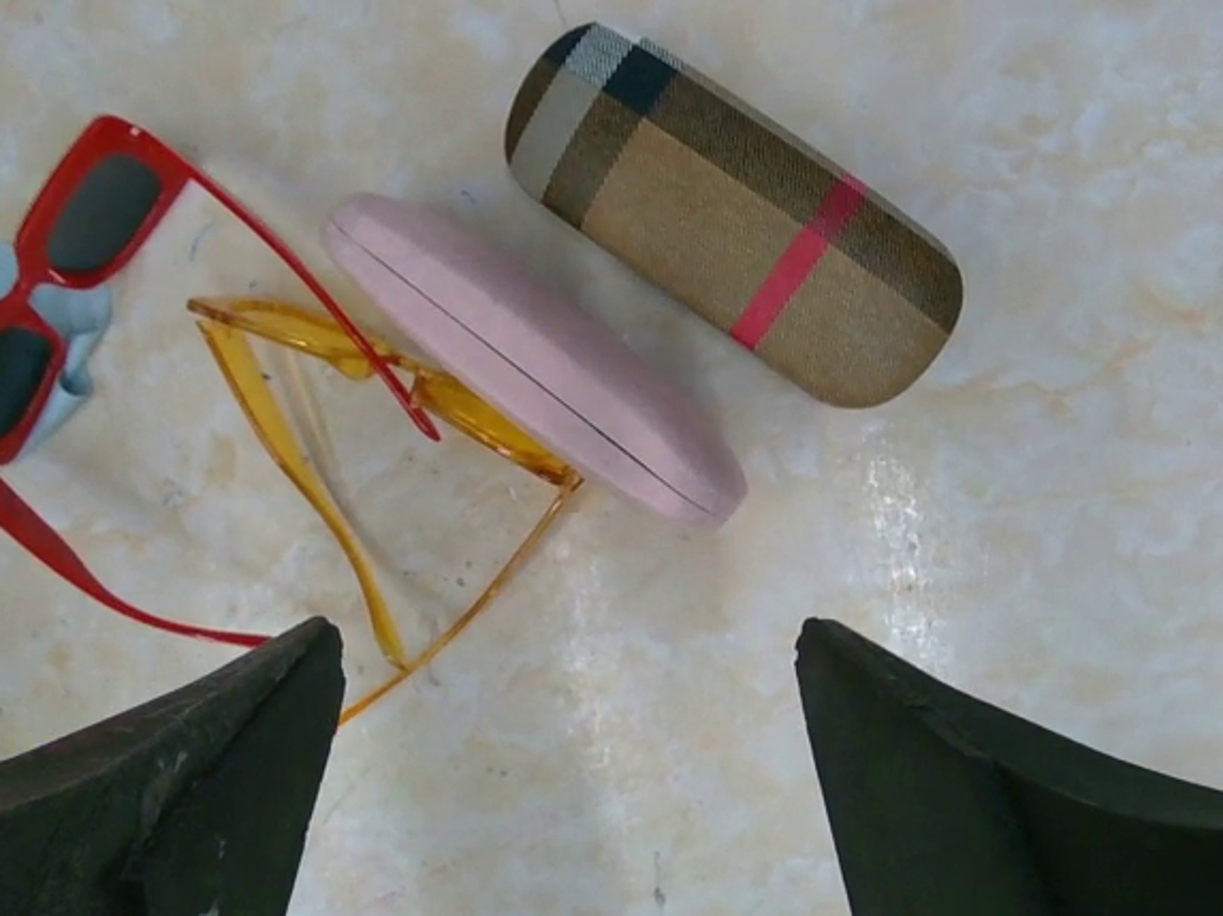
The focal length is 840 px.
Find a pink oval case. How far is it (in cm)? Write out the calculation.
Location: (498, 329)
Edge pixels: (337, 209), (737, 505)
Size in the image = sqrt((737 - 337)**2 + (505 - 209)**2) = 498 px
Real size ~ 15.1 cm
Depth = focal length * real size / size in the image = 840 * 15.1 / 498 = 25.5 cm
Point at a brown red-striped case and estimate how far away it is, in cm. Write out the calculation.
Location: (649, 159)
Edge pixels: (529, 72), (934, 357)
Size in the image = sqrt((934 - 529)**2 + (357 - 72)**2) = 495 px
Real size ~ 15.7 cm
Depth = focal length * real size / size in the image = 840 * 15.7 / 495 = 26.6 cm
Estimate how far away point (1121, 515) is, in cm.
28.1
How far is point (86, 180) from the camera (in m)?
0.284
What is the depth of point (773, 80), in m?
0.285
